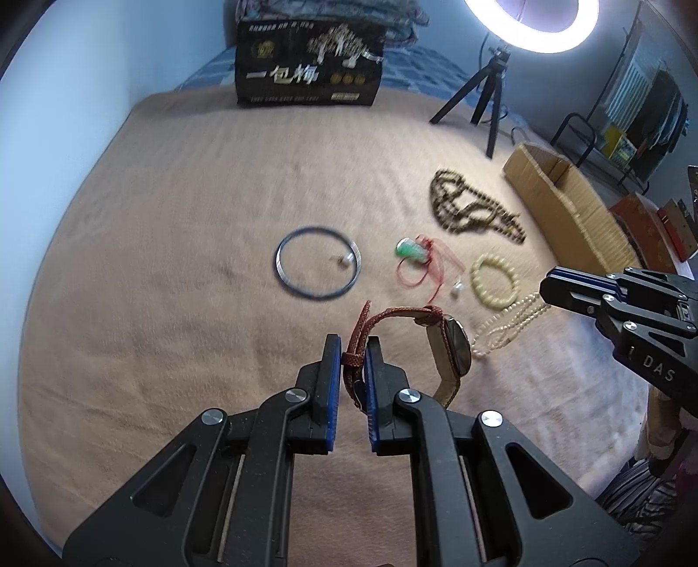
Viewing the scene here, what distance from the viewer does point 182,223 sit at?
0.725 ft

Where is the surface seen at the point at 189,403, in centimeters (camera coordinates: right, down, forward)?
(-11.3, 9.0, 14.9)

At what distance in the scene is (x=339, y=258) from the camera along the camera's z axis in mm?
227

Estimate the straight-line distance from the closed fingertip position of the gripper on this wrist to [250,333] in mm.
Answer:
90

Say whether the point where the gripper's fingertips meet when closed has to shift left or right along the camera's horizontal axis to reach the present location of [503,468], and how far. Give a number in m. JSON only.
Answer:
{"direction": "right", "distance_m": 0.038}

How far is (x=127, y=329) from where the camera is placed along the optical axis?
16.2 cm

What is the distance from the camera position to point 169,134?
296mm

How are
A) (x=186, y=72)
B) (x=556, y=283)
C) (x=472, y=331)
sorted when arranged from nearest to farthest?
(x=556, y=283) → (x=472, y=331) → (x=186, y=72)

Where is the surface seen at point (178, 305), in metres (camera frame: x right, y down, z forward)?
(-0.137, 0.024, 0.183)

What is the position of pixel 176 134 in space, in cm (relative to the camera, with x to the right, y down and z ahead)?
(-25.8, -21.0, 29.7)

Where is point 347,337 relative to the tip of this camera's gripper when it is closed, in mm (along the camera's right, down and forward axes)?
(-2, 11, 64)

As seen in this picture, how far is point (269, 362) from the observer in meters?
0.18

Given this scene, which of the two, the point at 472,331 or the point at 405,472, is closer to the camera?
the point at 405,472

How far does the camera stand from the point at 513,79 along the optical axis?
123.1 centimetres

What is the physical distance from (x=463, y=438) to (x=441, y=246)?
21.3 centimetres

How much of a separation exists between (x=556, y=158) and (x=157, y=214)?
594 mm

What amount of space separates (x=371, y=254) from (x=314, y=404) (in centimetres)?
17.2

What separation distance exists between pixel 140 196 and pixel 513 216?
0.46 meters

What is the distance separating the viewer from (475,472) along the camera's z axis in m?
0.06

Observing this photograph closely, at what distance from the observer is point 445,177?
312 mm

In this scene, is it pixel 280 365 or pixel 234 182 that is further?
pixel 234 182

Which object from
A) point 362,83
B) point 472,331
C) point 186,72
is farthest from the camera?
point 186,72

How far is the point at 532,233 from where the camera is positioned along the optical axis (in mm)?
294

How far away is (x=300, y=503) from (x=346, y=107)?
50.3cm

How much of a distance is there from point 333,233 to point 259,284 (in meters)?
0.08

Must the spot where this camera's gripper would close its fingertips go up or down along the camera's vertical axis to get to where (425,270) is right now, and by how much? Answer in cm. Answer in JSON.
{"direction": "up", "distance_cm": 4.0}

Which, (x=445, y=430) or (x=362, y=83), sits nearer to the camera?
(x=445, y=430)
